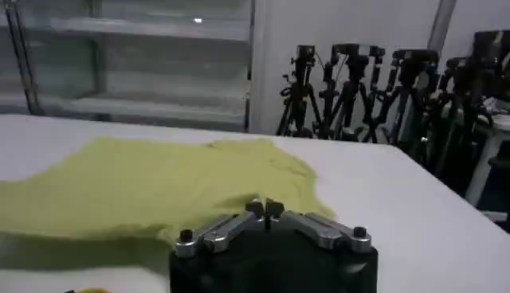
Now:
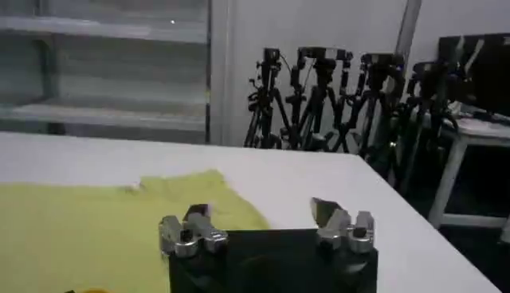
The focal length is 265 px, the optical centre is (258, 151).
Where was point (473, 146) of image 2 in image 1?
[507, 142]
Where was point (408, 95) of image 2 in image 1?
[440, 91]
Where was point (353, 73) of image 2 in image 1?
[384, 69]
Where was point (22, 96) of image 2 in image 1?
[78, 90]
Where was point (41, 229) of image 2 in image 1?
[144, 193]
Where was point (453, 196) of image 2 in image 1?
[485, 192]
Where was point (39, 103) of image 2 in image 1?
[92, 97]
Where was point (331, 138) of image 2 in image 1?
[360, 132]
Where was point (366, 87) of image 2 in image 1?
[397, 83]
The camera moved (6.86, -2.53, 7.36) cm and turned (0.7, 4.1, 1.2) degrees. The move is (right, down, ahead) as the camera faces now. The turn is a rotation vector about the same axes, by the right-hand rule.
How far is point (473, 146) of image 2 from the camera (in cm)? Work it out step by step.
In image 1: (507, 142)
Lens distortion: small
With the camera's turn undone = (507, 142) rotated by (-0.7, -4.1, -1.2) degrees = (473, 141)
Shift in y = 141 - 146 = -5 px, too small to triangulate
Depth ~ 132.6 cm
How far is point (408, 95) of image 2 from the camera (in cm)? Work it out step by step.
In image 1: (440, 91)
Lens distortion: small
With the camera's turn undone = (440, 91) rotated by (-0.7, -4.1, -1.2) degrees = (412, 94)
Shift in x = 412 - 408 = 4 px, too small to triangulate
Depth ~ 152.1 cm
